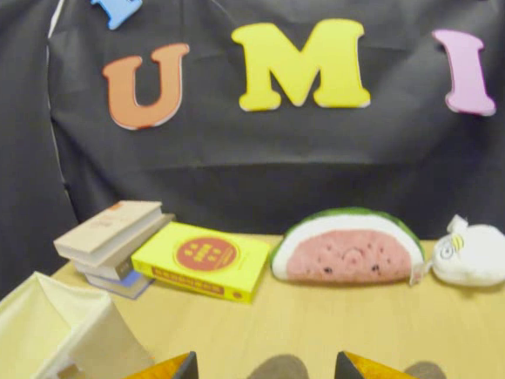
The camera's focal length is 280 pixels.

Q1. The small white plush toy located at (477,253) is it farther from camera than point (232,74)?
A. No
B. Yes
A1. A.

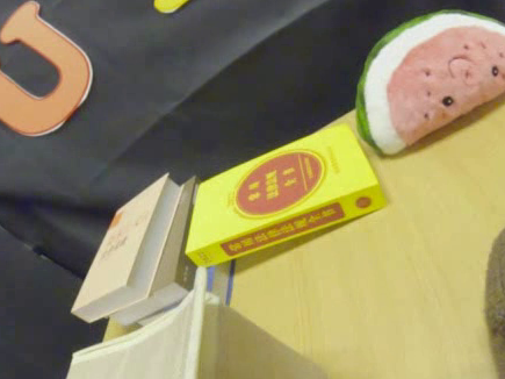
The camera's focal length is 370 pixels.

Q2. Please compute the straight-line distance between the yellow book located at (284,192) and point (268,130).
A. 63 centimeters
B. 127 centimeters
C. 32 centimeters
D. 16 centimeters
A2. C.

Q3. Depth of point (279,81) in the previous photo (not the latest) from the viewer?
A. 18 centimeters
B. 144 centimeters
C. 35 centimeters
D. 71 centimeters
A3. D.

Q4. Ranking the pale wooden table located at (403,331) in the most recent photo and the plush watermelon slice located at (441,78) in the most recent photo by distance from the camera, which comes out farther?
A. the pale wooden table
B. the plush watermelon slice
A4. B.

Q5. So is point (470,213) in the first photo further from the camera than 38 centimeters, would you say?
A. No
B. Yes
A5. B.

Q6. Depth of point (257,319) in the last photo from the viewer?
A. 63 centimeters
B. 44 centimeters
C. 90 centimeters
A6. B.

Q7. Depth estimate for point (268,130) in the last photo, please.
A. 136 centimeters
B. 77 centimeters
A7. B.

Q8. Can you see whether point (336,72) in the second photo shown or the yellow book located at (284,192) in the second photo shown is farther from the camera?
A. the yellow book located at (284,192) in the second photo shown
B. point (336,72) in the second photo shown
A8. B.

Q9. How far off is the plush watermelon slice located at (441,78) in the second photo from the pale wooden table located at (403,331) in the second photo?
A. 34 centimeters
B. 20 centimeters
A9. A.

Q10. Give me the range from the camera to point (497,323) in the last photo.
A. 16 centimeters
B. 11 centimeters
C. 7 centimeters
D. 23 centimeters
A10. D.

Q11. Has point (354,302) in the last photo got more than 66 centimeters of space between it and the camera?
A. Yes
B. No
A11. B.

